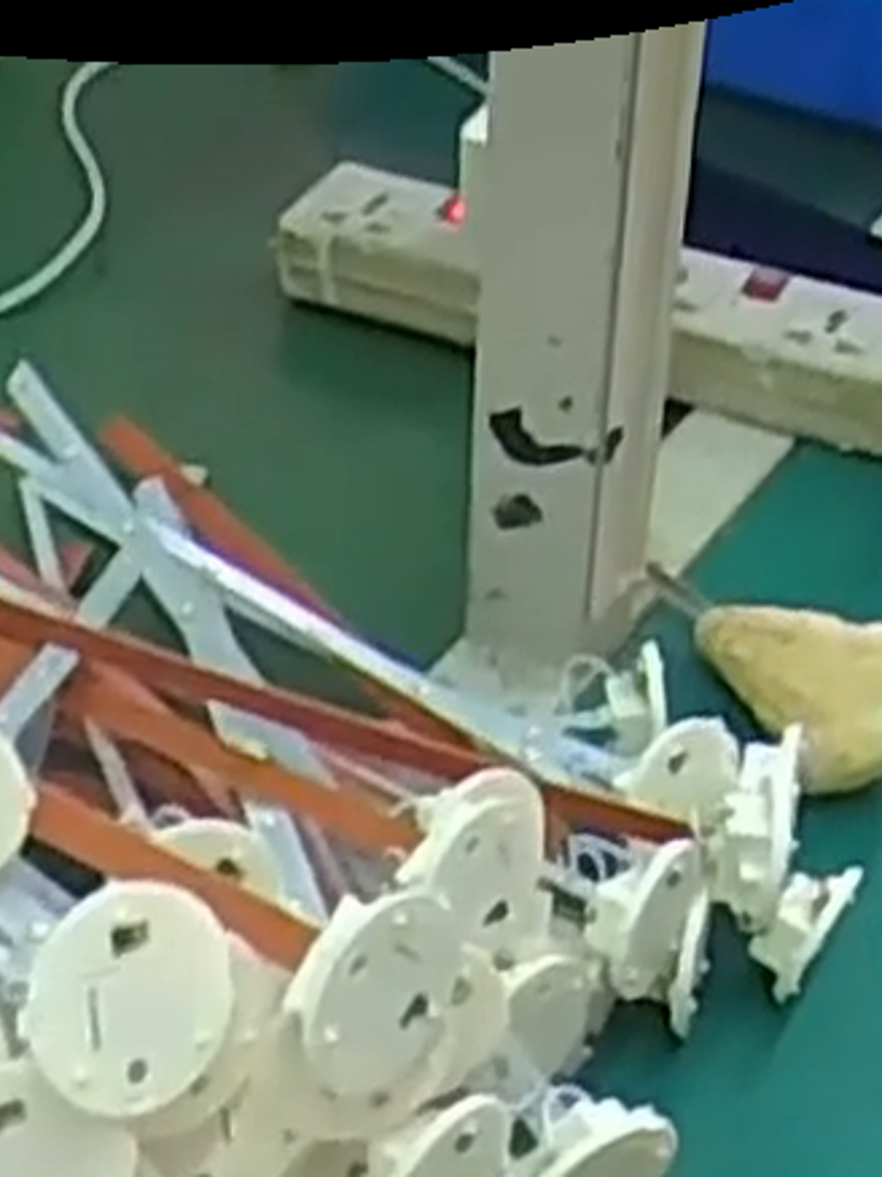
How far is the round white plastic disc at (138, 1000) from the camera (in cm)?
34.5
